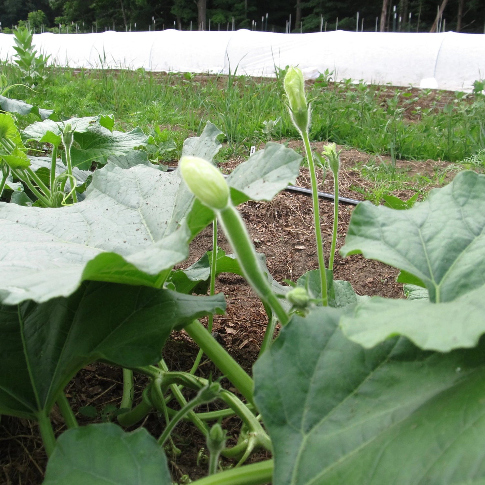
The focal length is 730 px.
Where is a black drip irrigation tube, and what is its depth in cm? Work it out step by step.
Position in the image: (305, 191)
Edge pixels: (168, 167), (360, 201)
Size in pixels = √((360 − 168)² + (201 − 167)²) = 195 px
Physical size ≈ 45.4 cm
Distance = focal length × physical size / size in pixels = 730 × 45.4 / 195 = 170.0 cm
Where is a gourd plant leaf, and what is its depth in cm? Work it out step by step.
Position in the image: (89, 138)
Edge pixels: (22, 132), (152, 141)
Size in pixels = √((152 − 22)² + (141 − 132)²) = 130 px
Physical size ≈ 23.4 cm
Distance = focal length × physical size / size in pixels = 730 × 23.4 / 130 = 131.4 cm
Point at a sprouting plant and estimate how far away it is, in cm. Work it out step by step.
Position in the image: (303, 127)
Edge pixels: (291, 67), (326, 303)
Size in pixels = √((326 − 291)² + (303 − 67)²) = 239 px
Physical size ≈ 28.6 cm
Distance = focal length × physical size / size in pixels = 730 × 28.6 / 239 = 87.4 cm
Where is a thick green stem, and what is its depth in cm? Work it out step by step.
Position in the image: (317, 220)
Edge pixels: (305, 131), (326, 304)
Size in pixels = √((326 − 305)² + (304 − 131)²) = 174 px
Physical size ≈ 20.8 cm
Distance = focal length × physical size / size in pixels = 730 × 20.8 / 174 = 87.3 cm
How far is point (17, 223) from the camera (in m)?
0.910
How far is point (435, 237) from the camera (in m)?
0.827
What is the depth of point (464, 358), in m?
0.721
